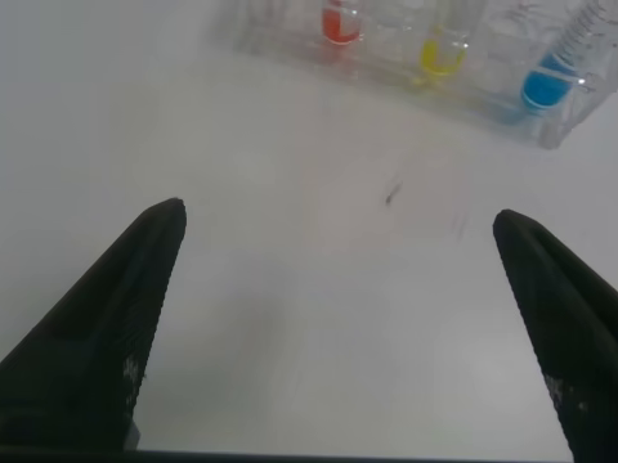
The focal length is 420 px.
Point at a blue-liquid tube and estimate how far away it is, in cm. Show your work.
Location: (569, 49)
Endpoints: (560, 34), (596, 61)
Span in the image = √((596 − 560)² + (61 − 34)²) = 45 px
True span ≈ 2.6 cm
Distance from the camera = focal length × true span / span in the image = 420 × 2.6 / 45 = 24.3 cm
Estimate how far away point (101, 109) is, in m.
0.321
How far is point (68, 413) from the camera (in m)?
0.065
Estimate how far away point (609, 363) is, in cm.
7.4
